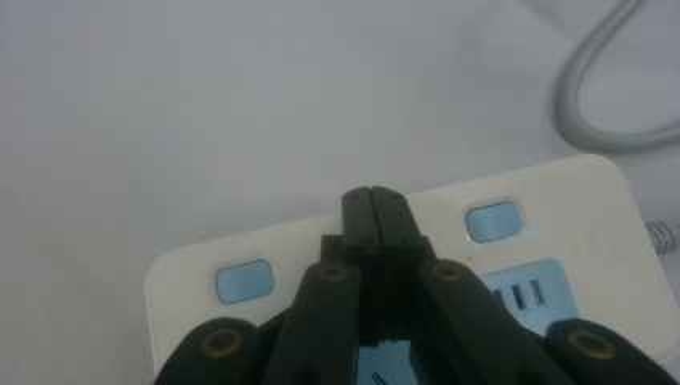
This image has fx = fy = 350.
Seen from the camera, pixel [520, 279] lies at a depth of 11cm.
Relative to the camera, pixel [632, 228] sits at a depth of 12cm.
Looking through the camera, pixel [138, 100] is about 15cm away.
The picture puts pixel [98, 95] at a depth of 15cm.
